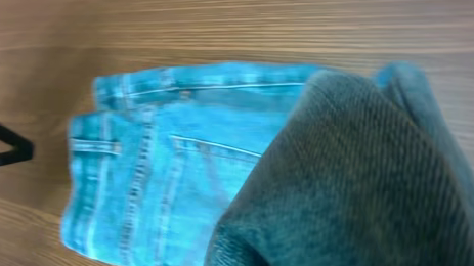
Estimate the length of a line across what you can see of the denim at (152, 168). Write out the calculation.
Actual span ≈ 23.4 cm
Endpoints: (100, 260), (213, 64)
Span in pixels = √((213 - 100)² + (260 - 64)²) = 226 px
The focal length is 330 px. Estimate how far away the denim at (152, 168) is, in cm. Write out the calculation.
Depth = focal length × actual span / span in pixels = 330 × 23.4 / 226 = 34.2 cm
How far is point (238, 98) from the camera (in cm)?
32.5
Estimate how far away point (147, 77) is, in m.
0.363
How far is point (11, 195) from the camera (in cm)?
45.1
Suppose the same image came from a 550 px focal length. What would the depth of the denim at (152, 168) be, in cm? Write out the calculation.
Depth = focal length × actual span / span in pixels = 550 × 23.4 / 226 = 56.9 cm
